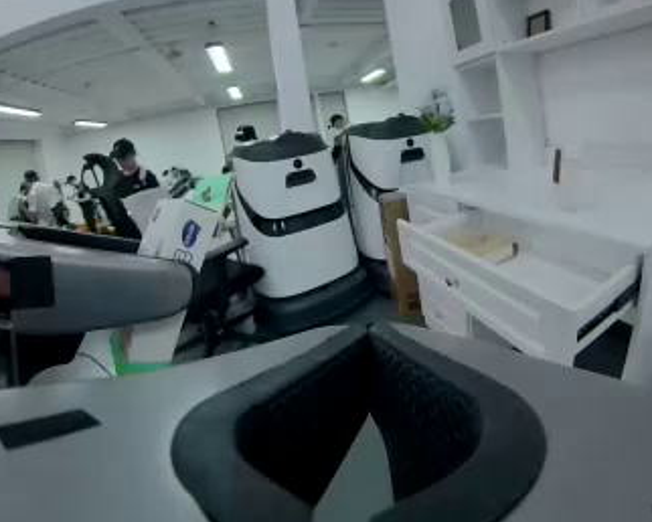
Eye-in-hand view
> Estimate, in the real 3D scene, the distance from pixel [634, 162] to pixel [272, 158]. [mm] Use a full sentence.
Pixel [272, 158] lies at a distance from pixel [634, 162] of about 1565 mm.
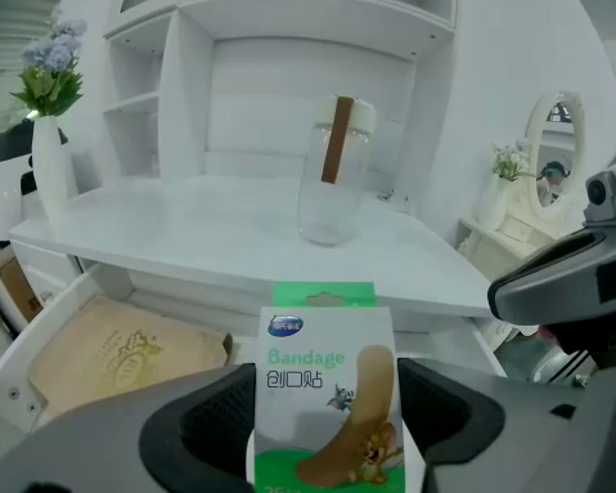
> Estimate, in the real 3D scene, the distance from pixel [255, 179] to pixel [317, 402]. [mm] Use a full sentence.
Pixel [317, 402] lies at a distance from pixel [255, 179] of about 647 mm.
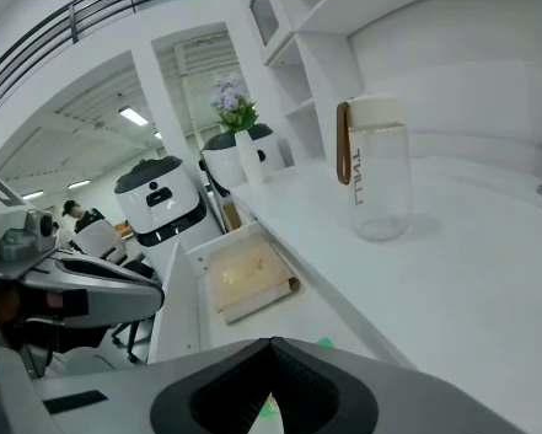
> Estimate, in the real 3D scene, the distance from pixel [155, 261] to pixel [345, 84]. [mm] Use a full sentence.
Pixel [345, 84] lies at a distance from pixel [155, 261] of about 1445 mm.
